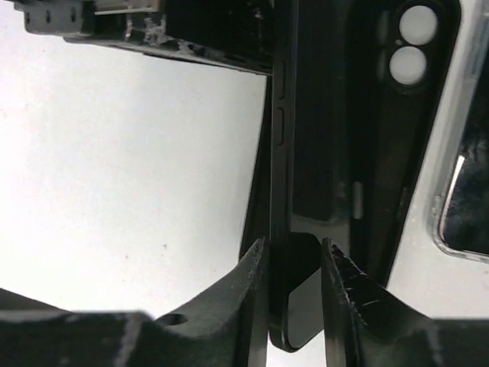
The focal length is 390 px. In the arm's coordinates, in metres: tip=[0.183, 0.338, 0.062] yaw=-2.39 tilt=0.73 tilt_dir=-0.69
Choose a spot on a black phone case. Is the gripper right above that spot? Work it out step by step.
Black phone case: at (374, 115)
Spot straight below the gripper: (296, 249)
Gap right in the image ~ 0.031 m
Gap up in the image ~ 0.053 m
Image right, in the arm's axes = (cos(yaw), sin(yaw)) = (cos(-2.39), sin(-2.39)) = (-0.731, -0.683)
Image up, in the arm's axes = (-sin(yaw), cos(yaw)) = (0.683, -0.731)
Move = gap right * image right + gap up * image up = 0.031 * (-0.731, -0.683) + 0.053 * (0.683, -0.731) = (0.014, -0.060) m
Goal = tip + move = (0.183, 0.338) + (0.014, -0.060) = (0.197, 0.278) m
Distance to move = sqrt(0.014**2 + (-0.060)**2) = 0.062 m
Lined up (within 0.02 m)? 0.062 >= 0.02, so no
